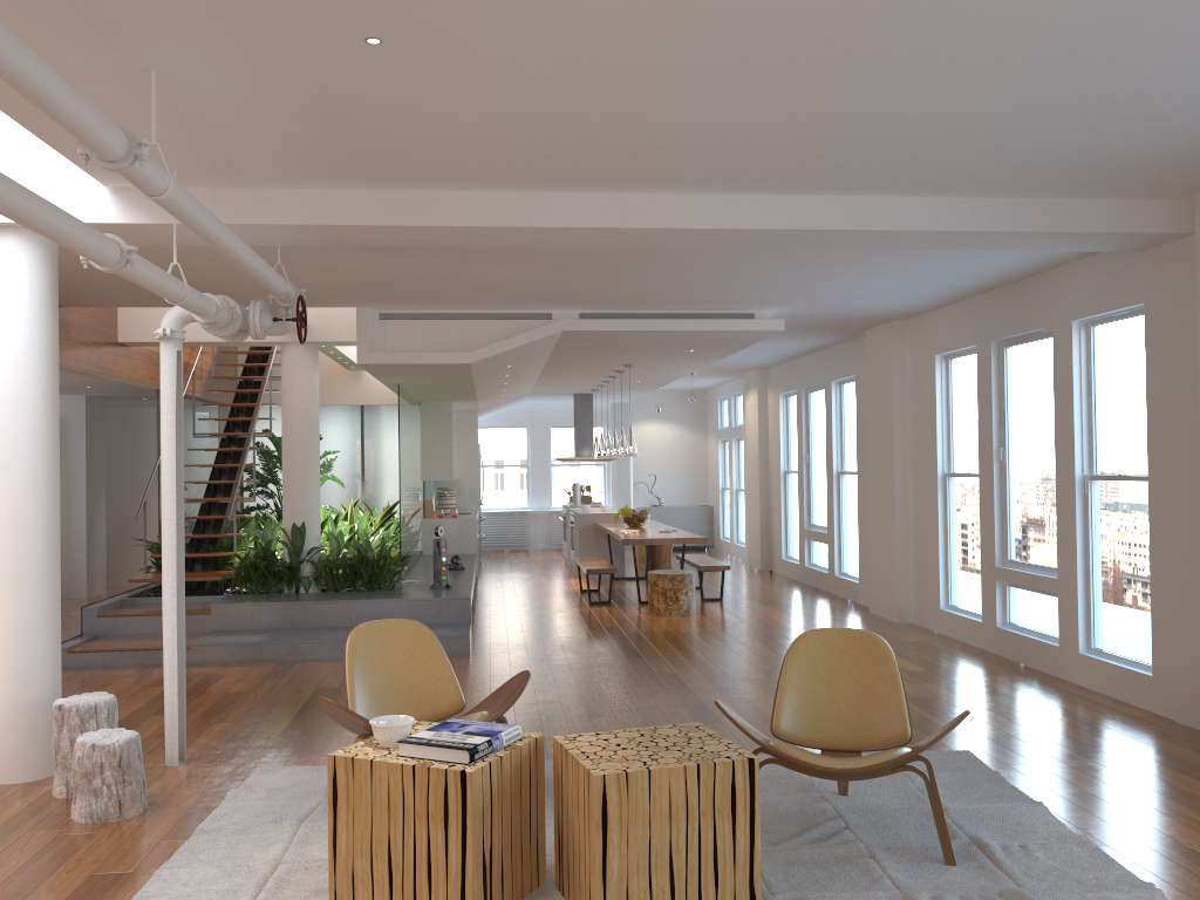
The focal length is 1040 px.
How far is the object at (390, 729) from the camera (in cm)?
352.3
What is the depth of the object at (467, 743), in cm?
346.4
